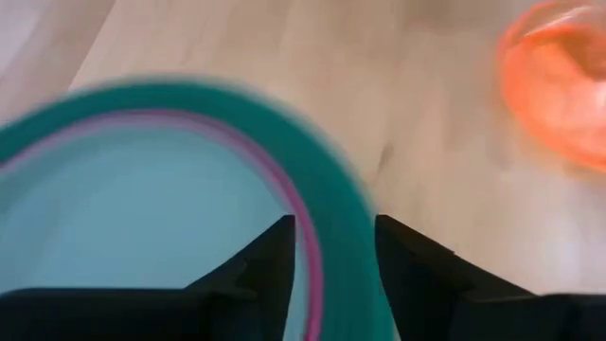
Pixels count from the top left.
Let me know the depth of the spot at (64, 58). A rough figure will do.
Around 222 mm
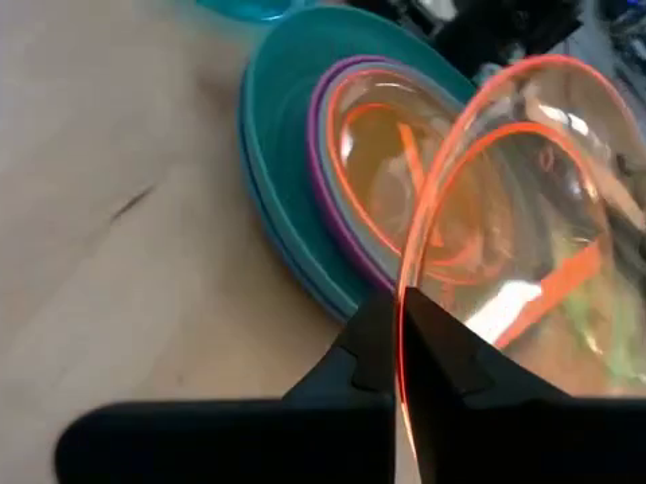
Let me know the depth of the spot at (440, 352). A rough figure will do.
Around 70 mm
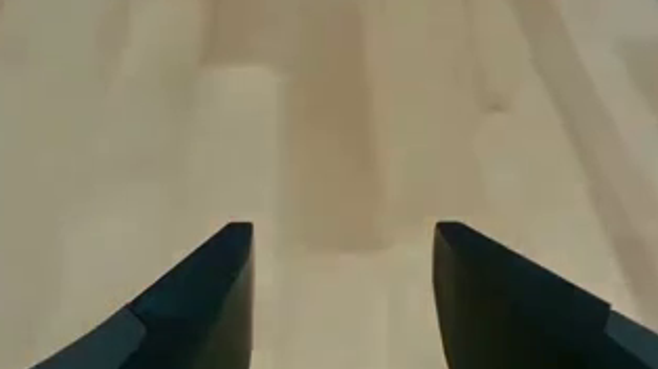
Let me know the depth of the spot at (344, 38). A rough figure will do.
Around 394 mm
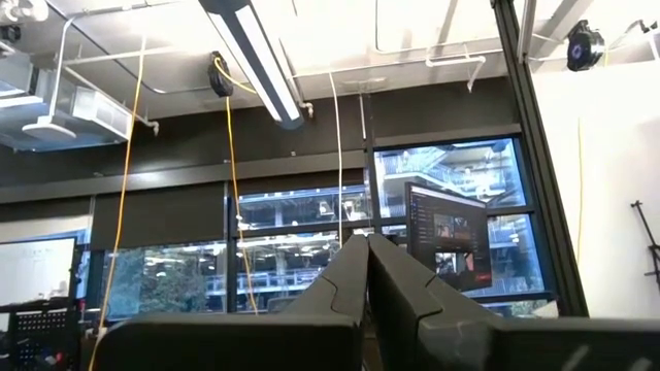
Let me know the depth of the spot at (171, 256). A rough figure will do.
Around 3483 mm
